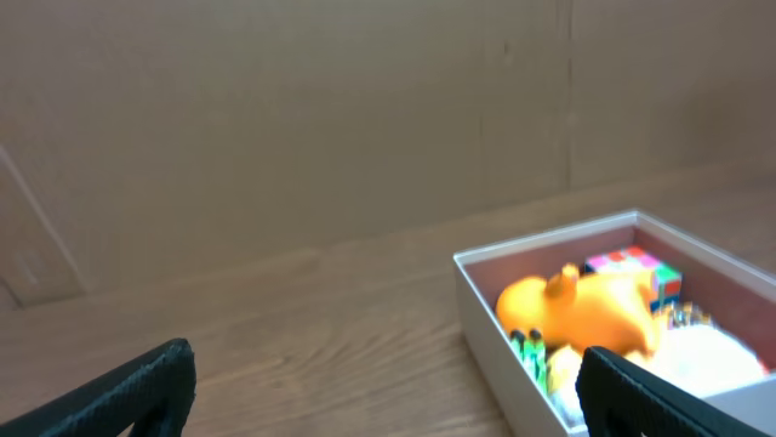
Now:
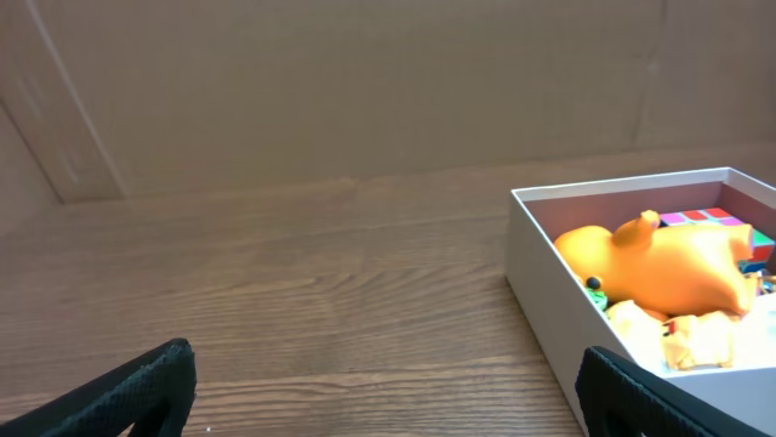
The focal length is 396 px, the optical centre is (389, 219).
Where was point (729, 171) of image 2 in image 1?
[637, 217]
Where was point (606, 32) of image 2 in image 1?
[525, 94]
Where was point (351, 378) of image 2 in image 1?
out of view
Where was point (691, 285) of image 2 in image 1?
[612, 329]
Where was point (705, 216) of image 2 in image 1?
[624, 257]
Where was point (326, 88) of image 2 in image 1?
[280, 168]
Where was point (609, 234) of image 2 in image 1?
[543, 287]
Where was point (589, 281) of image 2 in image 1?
[532, 332]
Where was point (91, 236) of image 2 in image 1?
[53, 340]
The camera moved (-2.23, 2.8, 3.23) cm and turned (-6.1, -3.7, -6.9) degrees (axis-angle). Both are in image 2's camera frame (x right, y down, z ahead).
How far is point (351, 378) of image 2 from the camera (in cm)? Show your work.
In image 1: out of view, so can't triangulate
Depth by eye ≈ 29.3 cm
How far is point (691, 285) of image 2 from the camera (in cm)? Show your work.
In image 1: (612, 329)
Lens distortion: small
Without the rotation = (612, 329) rotated by (6.1, 3.7, 6.9) degrees = (627, 316)
Parallax in x = 627 - 691 = -64 px
Pixels from centre = 627 - 389 = 238 px
Depth = (focal length · move right - pixels from centre · move ahead) / parallax = (396 · (-2.23) - 238 · 3.23) / (-64) = (-883.08 - 768.74) / (-64) = -1651.82 / (-64) = 25.8 cm
